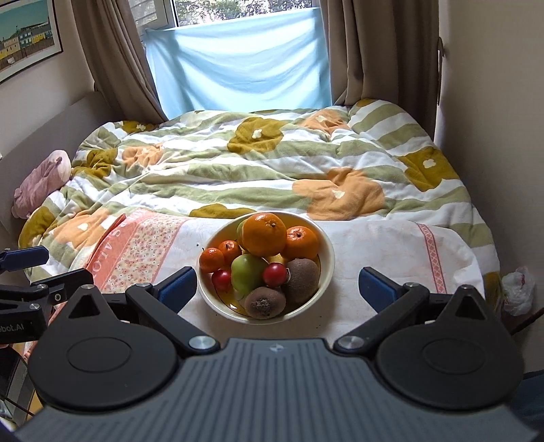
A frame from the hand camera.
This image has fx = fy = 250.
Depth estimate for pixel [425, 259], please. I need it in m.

0.340

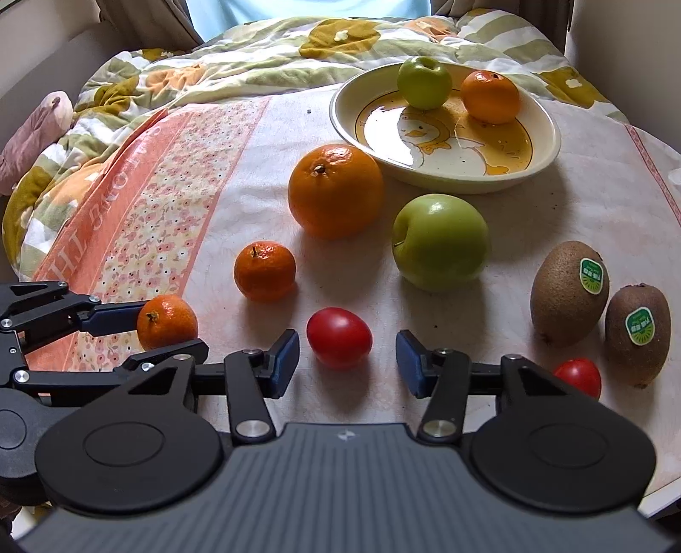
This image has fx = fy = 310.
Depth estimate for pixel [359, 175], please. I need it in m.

0.178

